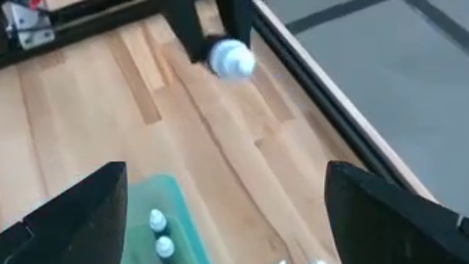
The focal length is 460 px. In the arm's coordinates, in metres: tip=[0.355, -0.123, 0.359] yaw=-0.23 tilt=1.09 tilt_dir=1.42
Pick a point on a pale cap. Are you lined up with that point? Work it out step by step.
Pale cap: pixel (232, 59)
Where the gripper would land, going straight down: below the picture
Offset right in the picture ~ 0.001 m
Offset up in the picture ~ 0.085 m
Picture right, in the arm's axes = (cos(yaw), sin(yaw)) = (cos(-0.23), sin(-0.23)) = (0.974, -0.228)
Picture up, in the arm's axes = (-sin(yaw), cos(yaw)) = (0.228, 0.974)
Move = offset right * picture right + offset up * picture up = 0.001 * (0.974, -0.228) + 0.085 * (0.228, 0.974) = (0.020, 0.083) m
New position = tip + move = (0.355, -0.123) + (0.020, 0.083) = (0.375, -0.040) m
Distance to move = sqrt(0.020**2 + 0.083**2) = 0.085 m
Lined up (within 0.02 m)? 0.085 >= 0.02, so no
